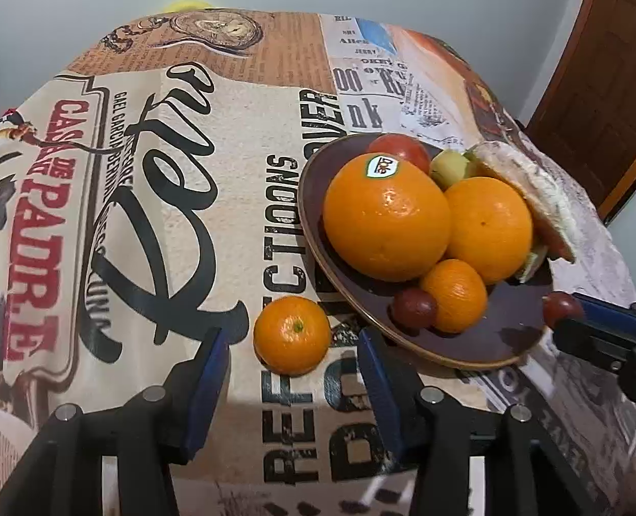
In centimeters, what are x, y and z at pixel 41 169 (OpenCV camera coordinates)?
(-19.2, -6.2, 14.9)

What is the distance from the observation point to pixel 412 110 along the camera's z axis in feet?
1.03

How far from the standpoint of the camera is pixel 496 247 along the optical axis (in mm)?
150

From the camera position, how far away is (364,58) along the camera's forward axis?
0.36m

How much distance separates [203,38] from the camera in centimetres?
29.3

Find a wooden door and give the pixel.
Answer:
(615, 64)

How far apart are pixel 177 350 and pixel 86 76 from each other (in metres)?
0.32

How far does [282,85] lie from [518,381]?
32.7 centimetres

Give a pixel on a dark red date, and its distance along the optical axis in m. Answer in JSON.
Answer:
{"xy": [414, 308], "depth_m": 0.132}

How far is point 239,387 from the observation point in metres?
0.13

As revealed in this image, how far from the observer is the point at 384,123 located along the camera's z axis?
0.28 metres

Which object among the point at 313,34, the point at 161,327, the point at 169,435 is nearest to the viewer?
the point at 169,435

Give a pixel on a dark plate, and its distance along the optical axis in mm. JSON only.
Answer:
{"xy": [488, 337], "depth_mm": 158}

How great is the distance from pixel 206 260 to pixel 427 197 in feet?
0.38

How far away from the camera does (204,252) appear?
0.16 meters

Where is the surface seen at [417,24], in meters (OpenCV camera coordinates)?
(0.477, -1.051, 1.085)

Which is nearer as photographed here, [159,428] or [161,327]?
[159,428]

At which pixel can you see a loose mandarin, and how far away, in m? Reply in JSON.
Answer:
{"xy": [292, 334], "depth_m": 0.124}

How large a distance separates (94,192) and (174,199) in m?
0.06

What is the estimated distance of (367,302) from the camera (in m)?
0.15

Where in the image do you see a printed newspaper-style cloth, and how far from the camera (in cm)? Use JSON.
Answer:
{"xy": [140, 180], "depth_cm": 17.0}

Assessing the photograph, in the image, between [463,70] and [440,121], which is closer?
[440,121]
